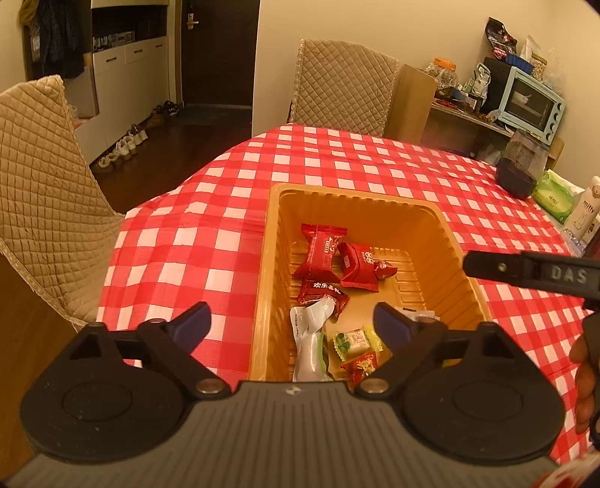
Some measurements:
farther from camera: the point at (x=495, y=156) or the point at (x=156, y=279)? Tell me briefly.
The point at (x=495, y=156) is more distant.

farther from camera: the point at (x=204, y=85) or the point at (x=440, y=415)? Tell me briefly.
The point at (x=204, y=85) is more distant.

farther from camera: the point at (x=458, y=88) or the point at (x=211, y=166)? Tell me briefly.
The point at (x=458, y=88) is more distant.

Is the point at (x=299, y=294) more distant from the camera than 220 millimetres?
yes

